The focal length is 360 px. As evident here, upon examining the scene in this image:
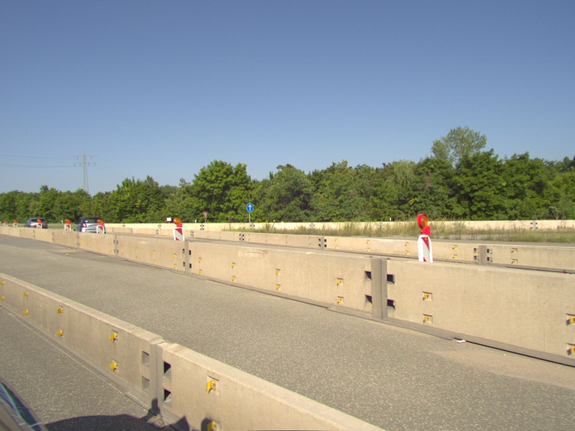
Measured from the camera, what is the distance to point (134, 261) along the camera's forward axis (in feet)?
40.7

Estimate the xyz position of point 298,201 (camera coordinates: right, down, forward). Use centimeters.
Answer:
(127, -165, 4292)

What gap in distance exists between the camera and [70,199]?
7649 cm

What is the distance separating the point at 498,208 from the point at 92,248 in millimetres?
38654

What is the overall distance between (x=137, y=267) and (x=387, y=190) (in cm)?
3730

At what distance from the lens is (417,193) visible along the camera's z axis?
39777 millimetres

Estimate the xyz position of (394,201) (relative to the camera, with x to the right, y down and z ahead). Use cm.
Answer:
(1236, -157, 4148)

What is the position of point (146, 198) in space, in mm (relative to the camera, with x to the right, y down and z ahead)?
(-23324, -2813, 59627)

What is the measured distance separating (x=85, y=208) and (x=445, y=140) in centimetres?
6568

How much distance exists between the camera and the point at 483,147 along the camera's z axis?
43.6m

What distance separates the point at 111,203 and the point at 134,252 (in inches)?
2208

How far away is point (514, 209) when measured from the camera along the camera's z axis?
38.2m

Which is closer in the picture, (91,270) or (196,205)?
(91,270)

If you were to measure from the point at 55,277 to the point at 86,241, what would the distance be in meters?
8.46

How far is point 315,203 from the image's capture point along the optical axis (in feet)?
139

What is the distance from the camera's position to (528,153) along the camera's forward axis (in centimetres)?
4157

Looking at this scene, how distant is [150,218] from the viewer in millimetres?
56532

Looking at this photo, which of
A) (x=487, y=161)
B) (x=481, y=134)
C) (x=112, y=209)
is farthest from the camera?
(x=112, y=209)

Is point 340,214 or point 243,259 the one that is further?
point 340,214

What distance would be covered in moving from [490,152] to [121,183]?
182 ft

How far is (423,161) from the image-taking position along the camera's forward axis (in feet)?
142

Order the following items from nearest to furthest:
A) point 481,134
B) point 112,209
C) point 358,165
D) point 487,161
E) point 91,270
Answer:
point 91,270 < point 487,161 < point 481,134 < point 112,209 < point 358,165
